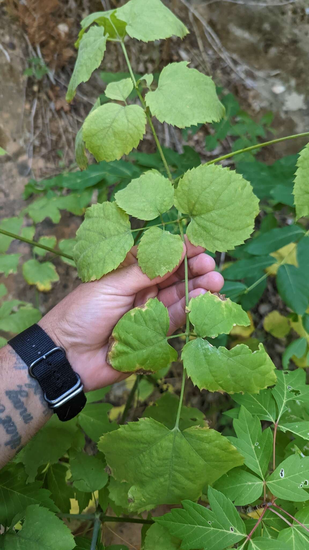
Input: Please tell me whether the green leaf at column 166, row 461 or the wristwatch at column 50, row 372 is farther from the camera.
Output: The wristwatch is further.
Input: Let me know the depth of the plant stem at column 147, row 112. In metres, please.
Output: Roughly 0.279 m.
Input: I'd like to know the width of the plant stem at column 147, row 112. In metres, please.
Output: Just about 0.002 m.
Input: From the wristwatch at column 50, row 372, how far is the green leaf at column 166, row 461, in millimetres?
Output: I'd say 120 mm.
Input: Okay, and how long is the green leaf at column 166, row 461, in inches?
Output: Roughly 3.2 in.
